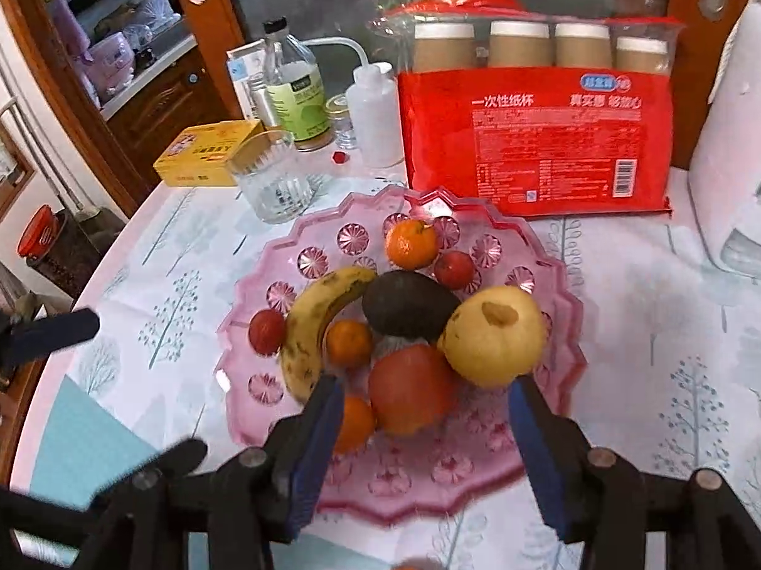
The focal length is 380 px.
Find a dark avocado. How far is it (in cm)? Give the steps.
Pixel: (401, 302)
Opposite edges: (389, 334), (425, 276)
Size in pixels = sqrt((425 - 389)^2 + (334 - 276)^2) = 68 px
Physical size: about 5.5 cm
Distance = focal length * physical size / size in pixels = 380 * 5.5 / 68 = 30.7 cm
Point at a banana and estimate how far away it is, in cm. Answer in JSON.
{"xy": [338, 288], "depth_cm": 31.6}
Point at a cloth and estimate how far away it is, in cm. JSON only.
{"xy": [687, 345], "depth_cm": 29.9}
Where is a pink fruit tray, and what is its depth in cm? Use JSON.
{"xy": [429, 472], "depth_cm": 23.4}
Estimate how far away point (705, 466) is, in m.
0.236
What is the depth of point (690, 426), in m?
0.258
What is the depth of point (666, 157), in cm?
32.7
